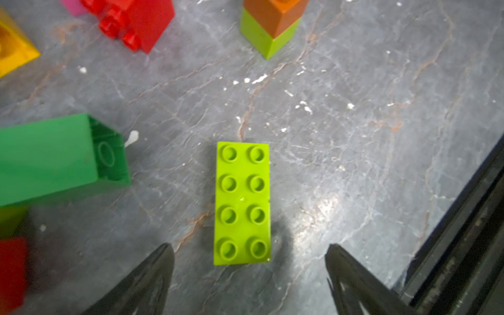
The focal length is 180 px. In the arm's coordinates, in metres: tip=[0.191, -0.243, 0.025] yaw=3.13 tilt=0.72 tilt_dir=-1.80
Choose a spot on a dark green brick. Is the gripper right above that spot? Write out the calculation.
Dark green brick: pixel (54, 158)
Spot straight below the gripper: (250, 258)
Offset right in the picture ≈ -0.091 m
Offset up in the picture ≈ 0.046 m
Picture right, in the arm's axes = (cos(yaw), sin(yaw)) = (cos(3.13), sin(3.13)) = (-1.000, 0.012)
Picture up, in the arm's axes = (-sin(yaw), cos(yaw)) = (-0.012, -1.000)
Move = offset right * picture right + offset up * picture up = -0.091 * (-1.000, 0.012) + 0.046 * (-0.012, -1.000) = (0.090, -0.047) m
New position = tip + move = (0.191, -0.243) + (0.090, -0.047) = (0.281, -0.290) m
Distance to move = sqrt(0.090^2 + (-0.047)^2) = 0.102 m
Lined up (within 0.02 m)? 0.102 >= 0.02, so no
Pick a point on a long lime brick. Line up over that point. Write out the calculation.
Long lime brick: pixel (242, 203)
Spot straight below the gripper: (250, 258)
Offset right in the picture ≈ -0.004 m
Offset up in the picture ≈ 0.027 m
Picture right, in the arm's axes = (cos(yaw), sin(yaw)) = (cos(3.13), sin(3.13)) = (-1.000, 0.012)
Picture up, in the arm's axes = (-sin(yaw), cos(yaw)) = (-0.012, -1.000)
Move = offset right * picture right + offset up * picture up = -0.004 * (-1.000, 0.012) + 0.027 * (-0.012, -1.000) = (0.004, -0.027) m
New position = tip + move = (0.191, -0.243) + (0.004, -0.027) = (0.195, -0.270) m
Distance to move = sqrt(0.004^2 + (-0.027)^2) = 0.027 m
Lined up before moving (within 0.02 m)? 0.027 >= 0.02, so no
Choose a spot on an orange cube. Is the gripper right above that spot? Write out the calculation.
Orange cube: pixel (275, 10)
Spot straight below the gripper: (250, 258)
Offset right in the picture ≈ 0.011 m
Offset up in the picture ≈ 0.133 m
Picture right, in the arm's axes = (cos(yaw), sin(yaw)) = (cos(3.13), sin(3.13)) = (-1.000, 0.012)
Picture up, in the arm's axes = (-sin(yaw), cos(yaw)) = (-0.012, -1.000)
Move = offset right * picture right + offset up * picture up = 0.011 * (-1.000, 0.012) + 0.133 * (-0.012, -1.000) = (-0.013, -0.133) m
New position = tip + move = (0.191, -0.243) + (-0.013, -0.133) = (0.178, -0.376) m
Distance to move = sqrt((-0.013)^2 + (-0.133)^2) = 0.134 m
Lined up (within 0.02 m)? 0.134 >= 0.02, so no
